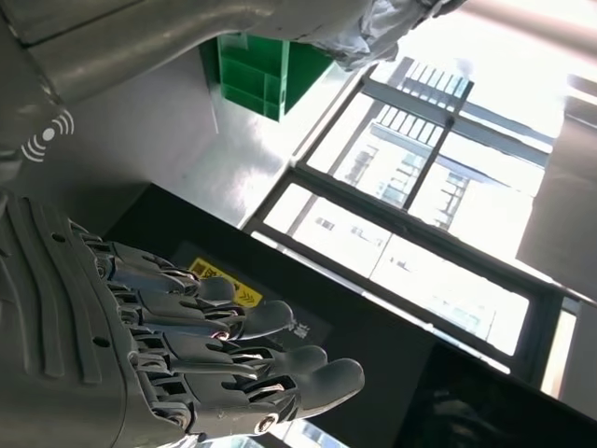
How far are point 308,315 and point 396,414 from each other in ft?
0.44

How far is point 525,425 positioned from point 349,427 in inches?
7.15

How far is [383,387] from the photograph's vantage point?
42.0 centimetres

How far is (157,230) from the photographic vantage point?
49.5 cm

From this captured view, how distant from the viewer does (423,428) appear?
0.41 m

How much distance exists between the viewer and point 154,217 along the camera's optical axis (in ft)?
1.65

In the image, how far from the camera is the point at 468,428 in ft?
1.35

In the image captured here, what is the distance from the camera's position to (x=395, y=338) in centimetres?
44.6

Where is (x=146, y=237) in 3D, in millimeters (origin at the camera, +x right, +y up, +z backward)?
(-189, -17, -488)

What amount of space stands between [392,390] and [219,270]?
0.755 ft

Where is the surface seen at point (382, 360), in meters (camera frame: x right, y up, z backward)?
(0.090, -0.146, -0.433)

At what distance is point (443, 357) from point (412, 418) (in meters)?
0.07

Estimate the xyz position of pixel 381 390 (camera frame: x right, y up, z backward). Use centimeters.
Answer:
(8.6, -17.3, -41.9)

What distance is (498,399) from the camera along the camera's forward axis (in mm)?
427

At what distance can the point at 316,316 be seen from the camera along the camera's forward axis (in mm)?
450

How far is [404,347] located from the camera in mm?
442
